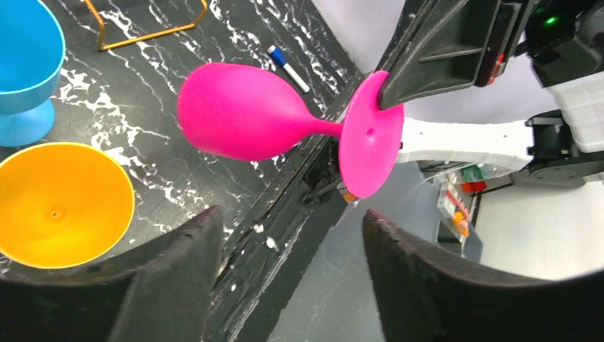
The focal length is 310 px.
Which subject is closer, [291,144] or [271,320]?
[291,144]

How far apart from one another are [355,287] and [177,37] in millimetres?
537

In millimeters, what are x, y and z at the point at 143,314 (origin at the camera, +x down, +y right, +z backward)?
(32, -34, -68)

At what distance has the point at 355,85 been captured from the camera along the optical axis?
71.7 centimetres

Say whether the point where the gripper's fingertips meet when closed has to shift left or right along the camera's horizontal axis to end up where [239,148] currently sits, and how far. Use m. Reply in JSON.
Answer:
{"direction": "left", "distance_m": 0.039}

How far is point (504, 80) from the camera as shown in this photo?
639 millimetres

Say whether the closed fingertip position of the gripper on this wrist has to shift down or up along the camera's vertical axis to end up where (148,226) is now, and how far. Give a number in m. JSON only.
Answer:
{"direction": "down", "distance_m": 0.049}

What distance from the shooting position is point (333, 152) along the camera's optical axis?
1.971 feet

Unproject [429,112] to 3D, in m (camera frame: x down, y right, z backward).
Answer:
(-0.155, 0.336, -0.775)

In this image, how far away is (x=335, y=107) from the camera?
0.659m

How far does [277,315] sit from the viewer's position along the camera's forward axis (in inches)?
18.83

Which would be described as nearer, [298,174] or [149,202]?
[149,202]

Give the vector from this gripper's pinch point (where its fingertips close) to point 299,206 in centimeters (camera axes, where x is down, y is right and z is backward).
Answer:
(4.1, 0.8, -39.9)

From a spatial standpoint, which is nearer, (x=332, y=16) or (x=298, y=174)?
(x=298, y=174)

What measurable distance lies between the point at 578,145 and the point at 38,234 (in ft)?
2.022

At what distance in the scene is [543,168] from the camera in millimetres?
439

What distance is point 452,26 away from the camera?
18.4 centimetres

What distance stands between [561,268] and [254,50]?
260.2 centimetres

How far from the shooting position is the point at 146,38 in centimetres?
42.1

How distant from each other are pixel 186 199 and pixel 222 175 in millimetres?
65

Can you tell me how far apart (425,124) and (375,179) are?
0.346m

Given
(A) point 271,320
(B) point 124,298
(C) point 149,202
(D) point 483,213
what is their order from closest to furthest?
(B) point 124,298
(C) point 149,202
(A) point 271,320
(D) point 483,213

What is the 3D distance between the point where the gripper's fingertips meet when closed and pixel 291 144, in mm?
80

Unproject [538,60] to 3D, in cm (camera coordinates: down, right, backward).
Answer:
(-9.9, 21.1, -26.5)

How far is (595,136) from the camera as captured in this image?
375 mm

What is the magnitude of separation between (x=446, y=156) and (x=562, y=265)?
2362mm

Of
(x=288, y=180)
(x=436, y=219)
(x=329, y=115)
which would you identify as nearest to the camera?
(x=288, y=180)
